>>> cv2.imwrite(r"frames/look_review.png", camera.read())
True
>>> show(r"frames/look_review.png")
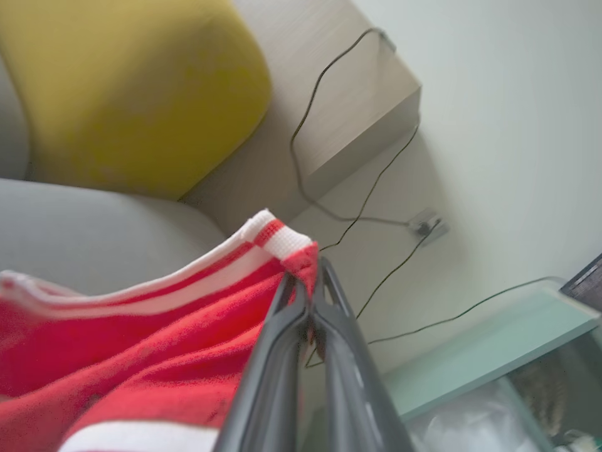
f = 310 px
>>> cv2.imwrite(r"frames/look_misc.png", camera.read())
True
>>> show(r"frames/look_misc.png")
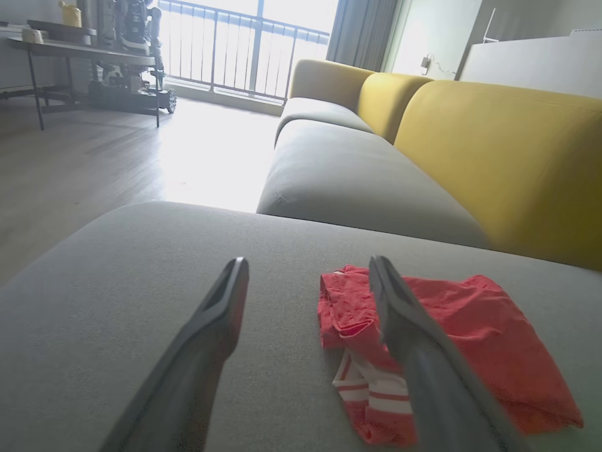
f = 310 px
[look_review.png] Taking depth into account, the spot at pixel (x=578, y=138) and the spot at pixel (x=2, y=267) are 120.2 cm apart.
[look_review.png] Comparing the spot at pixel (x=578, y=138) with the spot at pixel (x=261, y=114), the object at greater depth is the spot at pixel (x=578, y=138).
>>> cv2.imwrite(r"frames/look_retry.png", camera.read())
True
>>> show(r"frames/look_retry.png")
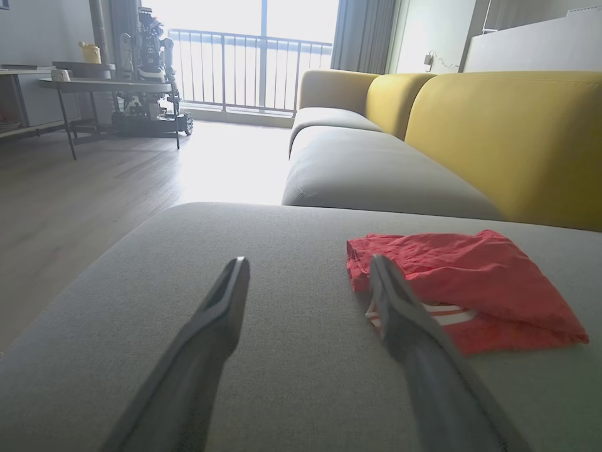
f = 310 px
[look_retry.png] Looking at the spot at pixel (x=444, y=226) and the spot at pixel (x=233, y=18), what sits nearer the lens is the spot at pixel (x=444, y=226).
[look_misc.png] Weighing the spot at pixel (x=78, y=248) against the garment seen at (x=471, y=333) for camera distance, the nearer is the garment seen at (x=471, y=333).
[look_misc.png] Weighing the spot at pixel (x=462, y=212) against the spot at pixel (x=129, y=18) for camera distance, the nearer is the spot at pixel (x=462, y=212).
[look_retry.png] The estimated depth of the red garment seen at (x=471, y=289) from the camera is 29.6 cm.
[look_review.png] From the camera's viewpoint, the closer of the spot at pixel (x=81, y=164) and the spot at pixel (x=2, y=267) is the spot at pixel (x=2, y=267).
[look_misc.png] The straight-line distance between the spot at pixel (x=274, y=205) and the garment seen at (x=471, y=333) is 50.2 cm.
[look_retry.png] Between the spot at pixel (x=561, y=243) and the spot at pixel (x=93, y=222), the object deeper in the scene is the spot at pixel (x=93, y=222).
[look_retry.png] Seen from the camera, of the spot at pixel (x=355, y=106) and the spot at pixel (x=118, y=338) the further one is the spot at pixel (x=355, y=106).
